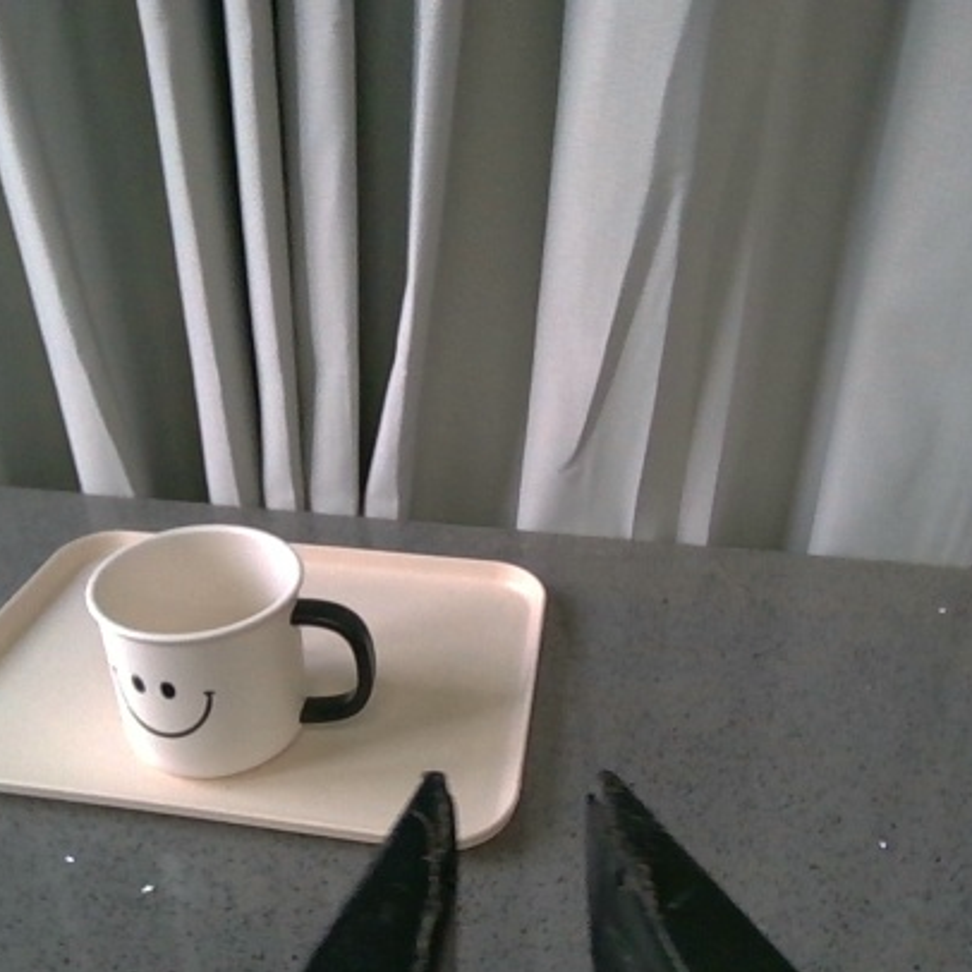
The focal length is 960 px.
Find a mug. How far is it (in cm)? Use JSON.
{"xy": [195, 609], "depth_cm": 49.1}
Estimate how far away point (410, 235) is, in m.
0.524
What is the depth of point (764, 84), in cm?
46.6
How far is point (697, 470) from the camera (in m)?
0.599
